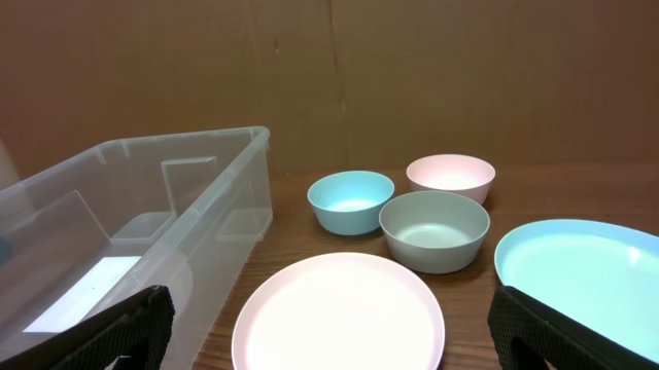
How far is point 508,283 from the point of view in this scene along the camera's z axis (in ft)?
1.089

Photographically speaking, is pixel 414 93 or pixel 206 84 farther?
pixel 206 84

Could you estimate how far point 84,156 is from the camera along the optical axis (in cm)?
46.8

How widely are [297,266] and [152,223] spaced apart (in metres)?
0.288

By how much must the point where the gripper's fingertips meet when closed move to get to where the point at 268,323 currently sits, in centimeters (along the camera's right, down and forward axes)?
(-5.6, 10.1, 22.8)

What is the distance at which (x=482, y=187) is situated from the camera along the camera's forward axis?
0.432 m

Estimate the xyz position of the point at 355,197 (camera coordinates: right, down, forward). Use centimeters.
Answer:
(4.5, 2.2, 52.0)

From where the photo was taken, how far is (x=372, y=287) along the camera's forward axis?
1.153ft

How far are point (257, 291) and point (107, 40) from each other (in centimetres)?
57.3

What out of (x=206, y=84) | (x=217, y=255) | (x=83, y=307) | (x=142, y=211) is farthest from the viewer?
(x=206, y=84)

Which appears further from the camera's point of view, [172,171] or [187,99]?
[187,99]

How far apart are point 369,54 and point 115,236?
1.596ft

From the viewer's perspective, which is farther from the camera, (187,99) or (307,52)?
(187,99)

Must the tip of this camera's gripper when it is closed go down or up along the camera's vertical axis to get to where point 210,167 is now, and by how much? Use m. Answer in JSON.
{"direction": "up", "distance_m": 0.060}

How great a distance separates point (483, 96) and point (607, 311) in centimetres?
35.6

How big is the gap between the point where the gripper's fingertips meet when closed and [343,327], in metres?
0.238

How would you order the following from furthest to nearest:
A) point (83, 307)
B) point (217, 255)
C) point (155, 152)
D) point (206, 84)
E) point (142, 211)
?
point (206, 84) → point (142, 211) → point (155, 152) → point (83, 307) → point (217, 255)

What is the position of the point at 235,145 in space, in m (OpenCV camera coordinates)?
(-0.133, -0.056, 0.487)

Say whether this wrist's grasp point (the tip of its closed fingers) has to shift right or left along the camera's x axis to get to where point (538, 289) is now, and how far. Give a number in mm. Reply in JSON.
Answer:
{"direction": "right", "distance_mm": 205}

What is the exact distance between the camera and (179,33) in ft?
1.913

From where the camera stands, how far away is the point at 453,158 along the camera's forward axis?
0.534 meters

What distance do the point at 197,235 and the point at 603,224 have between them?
16.83 inches

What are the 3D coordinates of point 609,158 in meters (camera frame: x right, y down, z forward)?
(0.464, -0.041, 0.543)

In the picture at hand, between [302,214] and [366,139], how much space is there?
195 mm

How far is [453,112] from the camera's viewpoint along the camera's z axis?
559 millimetres

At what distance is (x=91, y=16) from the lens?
599 mm

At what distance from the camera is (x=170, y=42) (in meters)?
0.593
